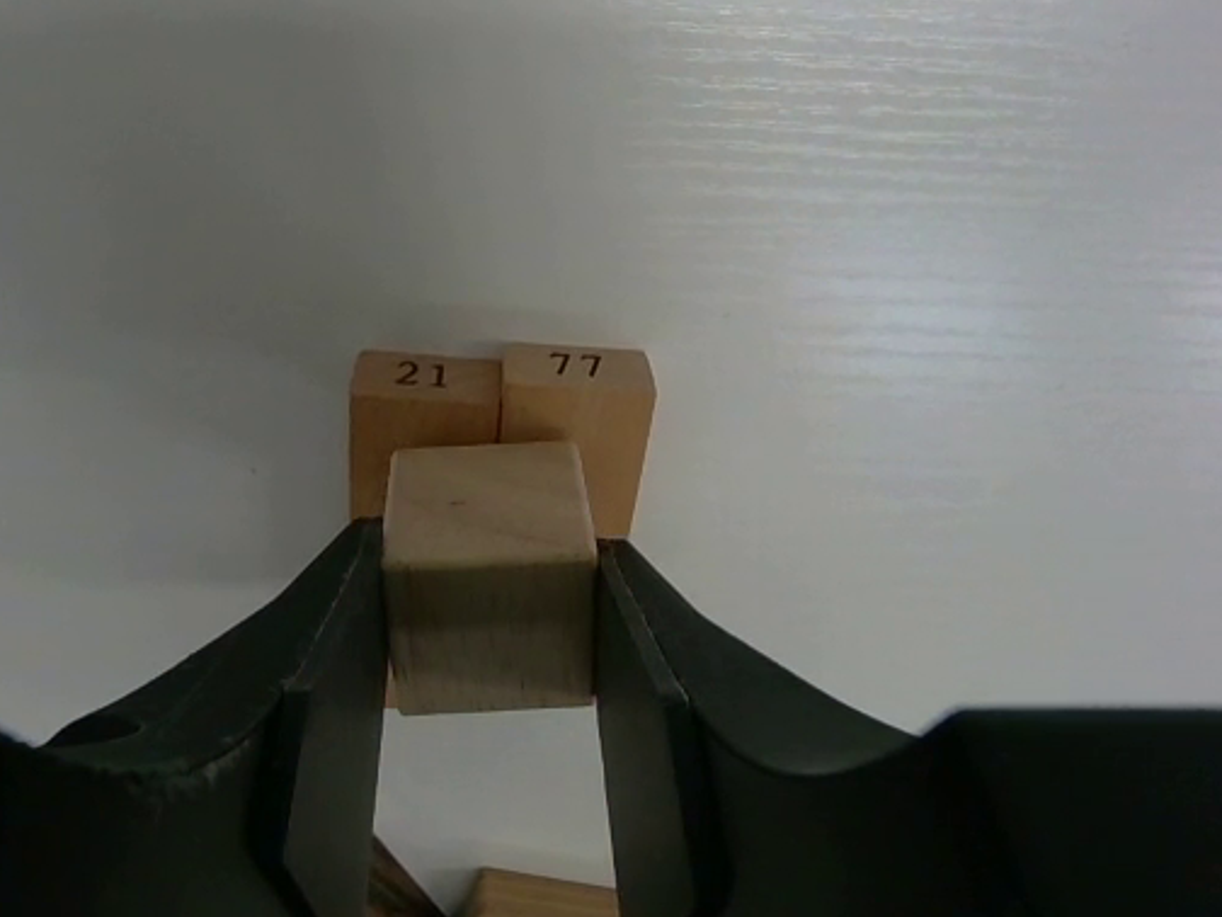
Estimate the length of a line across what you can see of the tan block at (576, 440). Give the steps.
Physical size ≈ 2.4 cm
Edge pixels: (500, 436), (645, 445)
Size in the image = sqrt((645 - 500)^2 + (445 - 436)^2) = 145 px
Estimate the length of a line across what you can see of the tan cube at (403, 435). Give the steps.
Physical size ≈ 2.4 cm
Edge pixels: (350, 435), (495, 435)
Size in the image = 495 - 350 = 145 px
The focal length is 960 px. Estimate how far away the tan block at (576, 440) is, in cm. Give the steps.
Distance from the camera = focal length * physical size / size in the image = 960 * 2.4 / 145 = 15.9 cm
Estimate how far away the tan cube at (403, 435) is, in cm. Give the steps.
Distance from the camera = focal length * physical size / size in the image = 960 * 2.4 / 145 = 15.9 cm
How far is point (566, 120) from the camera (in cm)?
14.1
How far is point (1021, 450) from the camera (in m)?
0.174
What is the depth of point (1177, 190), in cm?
14.7
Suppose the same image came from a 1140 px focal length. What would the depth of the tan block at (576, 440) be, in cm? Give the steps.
Distance from the camera = focal length * physical size / size in the image = 1140 * 2.4 / 145 = 18.9 cm
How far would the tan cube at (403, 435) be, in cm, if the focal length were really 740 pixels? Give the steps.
Distance from the camera = focal length * physical size / size in the image = 740 * 2.4 / 145 = 12.2 cm
